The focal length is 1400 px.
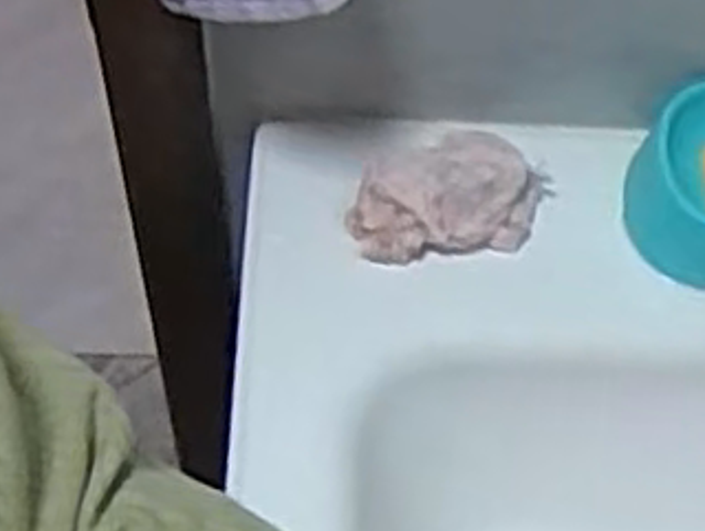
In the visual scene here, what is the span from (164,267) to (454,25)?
0.25 metres

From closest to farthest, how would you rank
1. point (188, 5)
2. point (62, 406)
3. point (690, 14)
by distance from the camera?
point (62, 406) → point (188, 5) → point (690, 14)

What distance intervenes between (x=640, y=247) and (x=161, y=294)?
0.30m

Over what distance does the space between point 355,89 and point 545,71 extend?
110mm

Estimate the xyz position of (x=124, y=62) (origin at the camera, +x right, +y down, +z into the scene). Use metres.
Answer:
(-0.134, -0.120, 0.831)

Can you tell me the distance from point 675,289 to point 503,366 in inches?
4.24

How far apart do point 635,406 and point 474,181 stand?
0.17 m

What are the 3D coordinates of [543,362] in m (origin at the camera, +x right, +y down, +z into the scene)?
(0.107, 0.054, 0.784)

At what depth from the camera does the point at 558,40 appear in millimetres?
777

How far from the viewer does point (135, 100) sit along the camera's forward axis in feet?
2.75

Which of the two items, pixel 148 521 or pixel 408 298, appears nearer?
pixel 148 521

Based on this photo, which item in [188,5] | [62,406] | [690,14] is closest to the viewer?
[62,406]

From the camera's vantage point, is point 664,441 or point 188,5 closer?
point 188,5

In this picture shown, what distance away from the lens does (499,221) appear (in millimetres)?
779

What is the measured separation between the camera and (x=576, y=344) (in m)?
0.78

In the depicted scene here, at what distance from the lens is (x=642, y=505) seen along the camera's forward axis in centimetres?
80.4

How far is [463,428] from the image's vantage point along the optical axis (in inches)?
31.28

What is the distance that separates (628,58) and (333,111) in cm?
17.4

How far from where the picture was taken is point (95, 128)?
1859 mm

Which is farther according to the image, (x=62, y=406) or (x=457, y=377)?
(x=457, y=377)

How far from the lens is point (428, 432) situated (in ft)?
2.59

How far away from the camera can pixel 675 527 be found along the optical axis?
80.1 centimetres

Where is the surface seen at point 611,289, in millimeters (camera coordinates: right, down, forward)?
(148, 14, 792)
